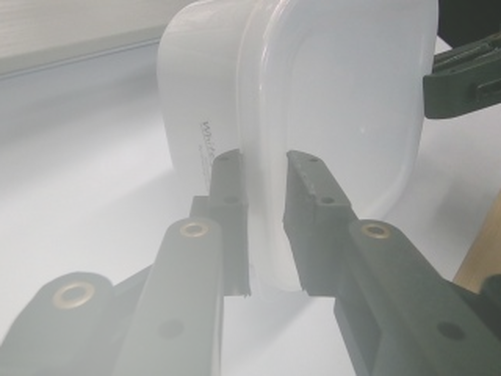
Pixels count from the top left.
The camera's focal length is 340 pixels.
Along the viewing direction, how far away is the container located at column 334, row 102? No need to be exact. Its depth is about 15 centimetres.
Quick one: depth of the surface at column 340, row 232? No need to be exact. Roughly 8 centimetres.
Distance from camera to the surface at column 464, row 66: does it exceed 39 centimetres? no
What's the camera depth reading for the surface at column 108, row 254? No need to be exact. The surface at column 108, row 254 sits about 15 centimetres away.
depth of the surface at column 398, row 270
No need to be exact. I'd estimate 6 centimetres.
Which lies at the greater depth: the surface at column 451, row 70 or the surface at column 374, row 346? The surface at column 451, row 70, by depth.
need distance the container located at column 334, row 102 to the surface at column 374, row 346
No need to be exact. Around 11 centimetres.
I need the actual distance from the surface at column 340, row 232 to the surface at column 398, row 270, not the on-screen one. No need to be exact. Around 2 centimetres.
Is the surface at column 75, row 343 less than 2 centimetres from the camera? no
